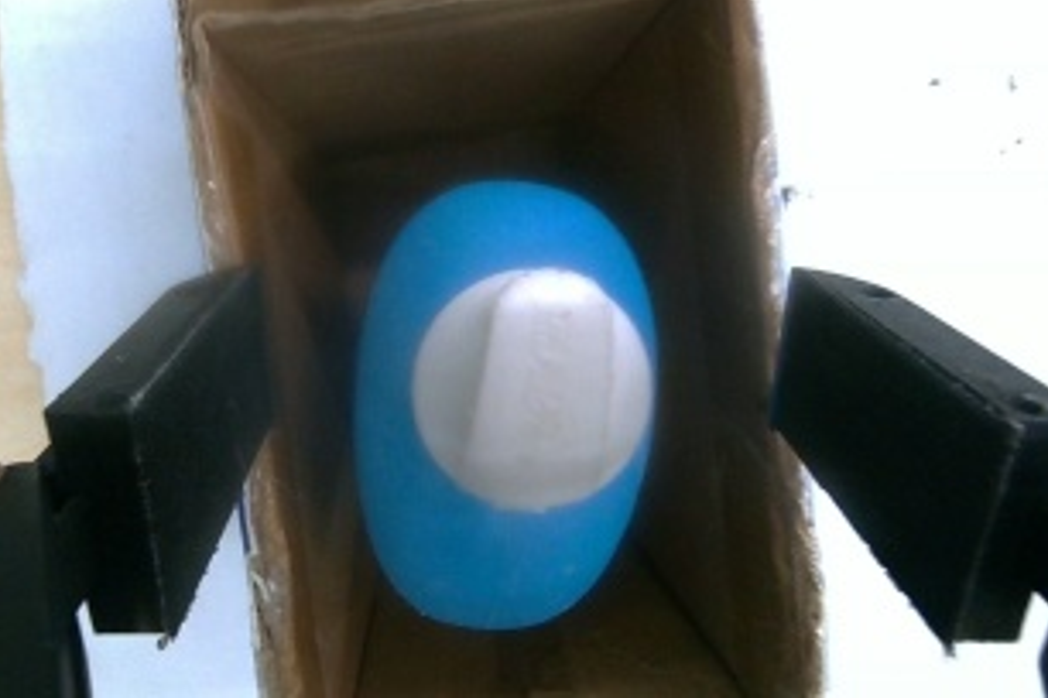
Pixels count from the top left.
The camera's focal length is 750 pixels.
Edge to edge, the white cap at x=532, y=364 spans 3 centimeters.
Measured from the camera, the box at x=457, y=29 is 14 centimeters away.
